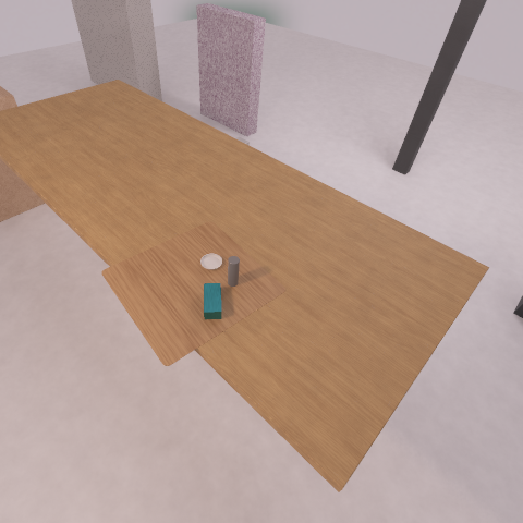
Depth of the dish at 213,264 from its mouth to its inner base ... 0.007 meters
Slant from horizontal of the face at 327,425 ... 0 degrees
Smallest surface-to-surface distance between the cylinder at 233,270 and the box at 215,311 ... 0.027 meters
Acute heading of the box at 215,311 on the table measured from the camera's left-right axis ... 84 degrees
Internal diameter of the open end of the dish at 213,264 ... 0.054 meters
